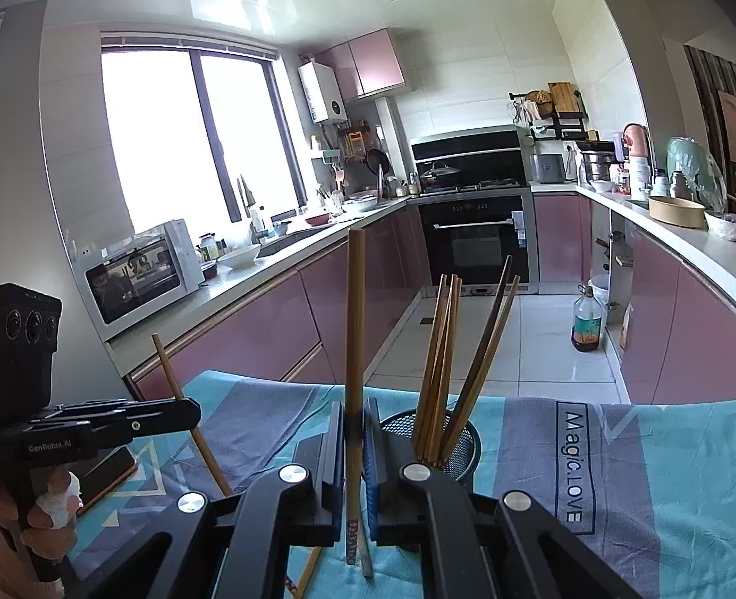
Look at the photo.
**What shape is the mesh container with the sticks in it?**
Round, like a cylinder

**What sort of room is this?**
A kitchen

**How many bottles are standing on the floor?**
There is one bottle on the floor.

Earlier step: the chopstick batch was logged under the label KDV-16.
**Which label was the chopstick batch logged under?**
KDV-16

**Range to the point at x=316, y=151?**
2165 millimeters

